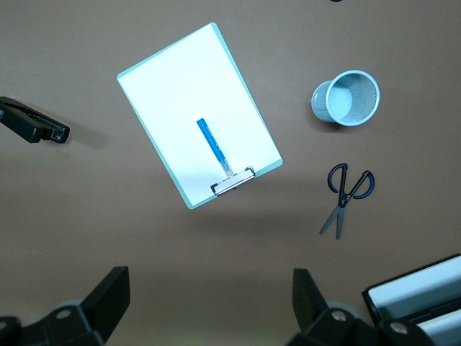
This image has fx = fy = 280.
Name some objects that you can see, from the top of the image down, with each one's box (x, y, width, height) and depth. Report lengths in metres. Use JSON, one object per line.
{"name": "clipboard with white paper", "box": [117, 23, 165, 186], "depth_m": 0.550}
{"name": "mesh pen cup", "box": [311, 70, 69, 56], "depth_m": 0.540}
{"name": "black stapler", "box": [0, 97, 70, 46], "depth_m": 0.484}
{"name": "blue marker", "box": [197, 118, 37, 59], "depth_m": 0.554}
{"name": "black scissors", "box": [320, 163, 55, 76], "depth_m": 0.589}

